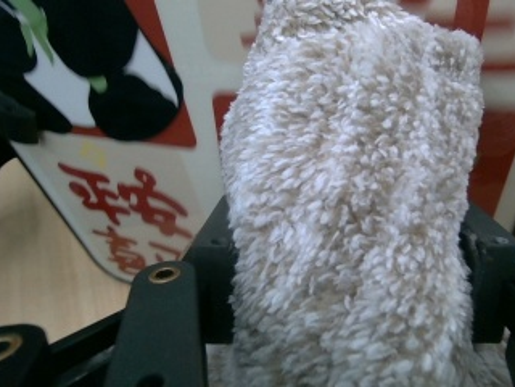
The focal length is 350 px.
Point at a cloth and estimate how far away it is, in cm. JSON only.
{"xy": [350, 186], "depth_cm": 7.0}
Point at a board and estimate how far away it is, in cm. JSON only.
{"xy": [132, 162], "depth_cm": 20.2}
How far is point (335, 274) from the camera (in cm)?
6.7
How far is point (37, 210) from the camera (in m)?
0.384
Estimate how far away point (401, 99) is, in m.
0.073
